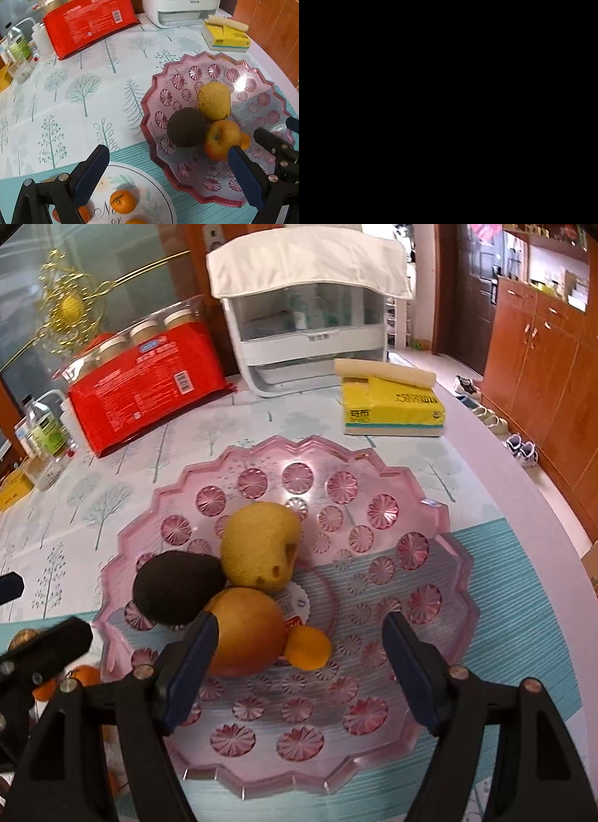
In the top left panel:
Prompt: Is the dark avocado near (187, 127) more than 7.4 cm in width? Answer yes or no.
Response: No.

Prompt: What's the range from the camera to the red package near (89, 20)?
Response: 32.9 cm.

